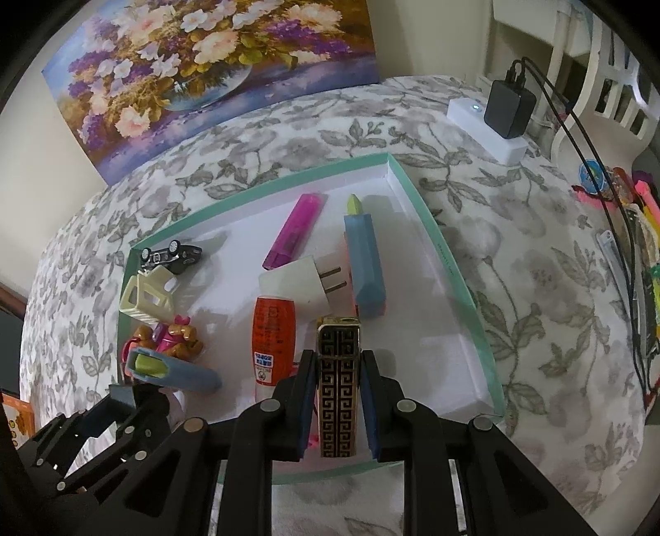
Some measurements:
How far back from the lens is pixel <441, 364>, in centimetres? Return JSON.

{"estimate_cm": 16.1}

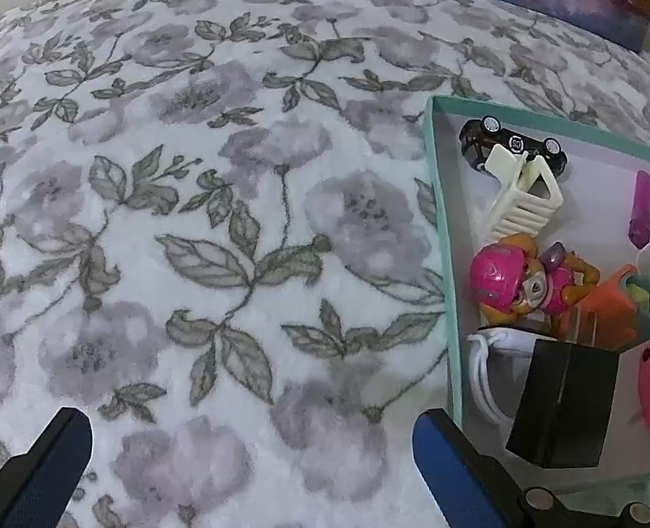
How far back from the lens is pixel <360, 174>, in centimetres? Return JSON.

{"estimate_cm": 25.4}

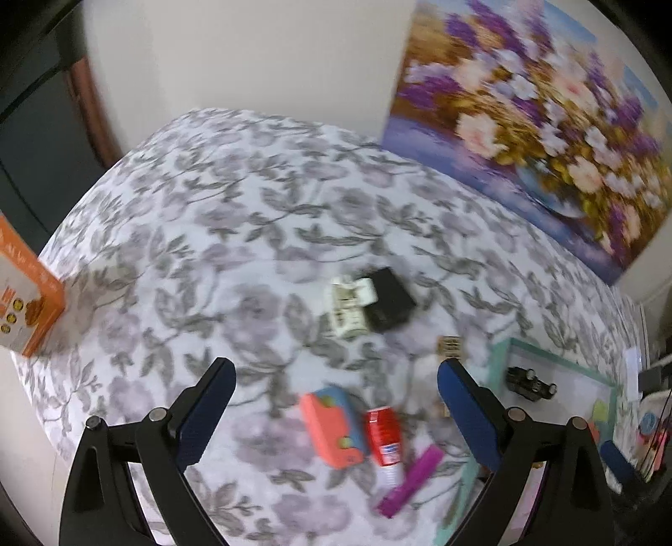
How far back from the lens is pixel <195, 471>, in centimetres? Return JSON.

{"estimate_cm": 16.6}

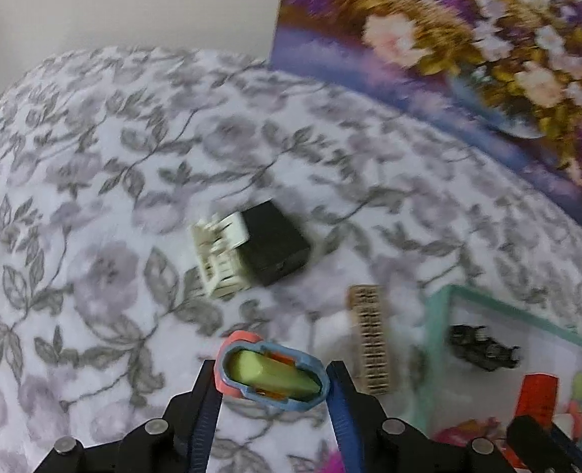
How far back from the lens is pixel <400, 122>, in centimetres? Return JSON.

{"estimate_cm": 37.2}

